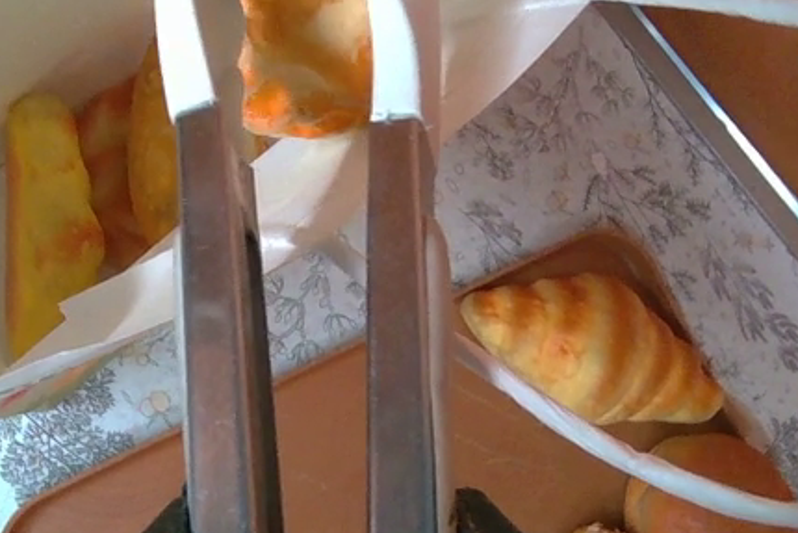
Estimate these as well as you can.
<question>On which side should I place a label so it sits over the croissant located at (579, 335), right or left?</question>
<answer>right</answer>
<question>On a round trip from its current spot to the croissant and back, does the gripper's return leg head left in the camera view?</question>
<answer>yes</answer>
